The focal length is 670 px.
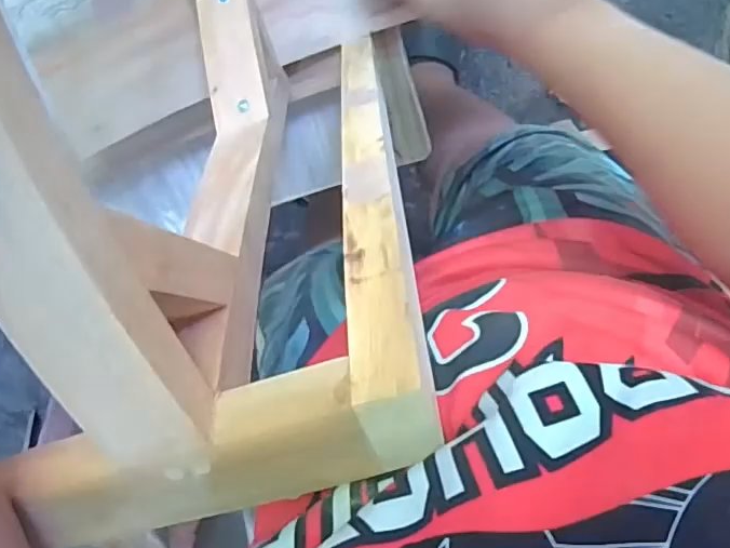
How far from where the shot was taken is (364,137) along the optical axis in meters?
0.371

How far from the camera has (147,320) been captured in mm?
210

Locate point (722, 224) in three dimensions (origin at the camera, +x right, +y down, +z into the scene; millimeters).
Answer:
(171, -28, 289)

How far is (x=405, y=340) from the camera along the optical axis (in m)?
0.235

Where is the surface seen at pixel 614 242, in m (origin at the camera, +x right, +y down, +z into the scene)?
(0.172, -0.024, 0.441)

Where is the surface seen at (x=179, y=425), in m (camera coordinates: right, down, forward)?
(-0.064, 0.049, 0.216)

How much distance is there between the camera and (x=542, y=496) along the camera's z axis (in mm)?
181

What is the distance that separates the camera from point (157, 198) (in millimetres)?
665

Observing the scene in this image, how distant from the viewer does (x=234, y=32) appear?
1.526ft

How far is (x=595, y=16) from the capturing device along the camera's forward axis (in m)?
0.343

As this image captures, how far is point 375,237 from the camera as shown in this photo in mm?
291

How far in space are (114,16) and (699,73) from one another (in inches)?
17.05

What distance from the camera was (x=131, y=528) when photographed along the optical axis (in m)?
0.253
